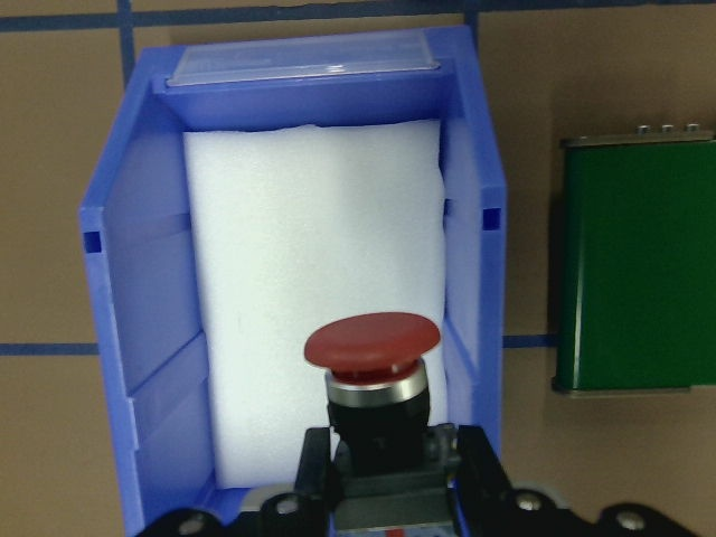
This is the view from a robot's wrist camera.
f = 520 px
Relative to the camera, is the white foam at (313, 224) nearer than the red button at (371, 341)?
no
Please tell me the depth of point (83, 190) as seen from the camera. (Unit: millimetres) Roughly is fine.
383
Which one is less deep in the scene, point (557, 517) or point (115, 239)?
point (557, 517)
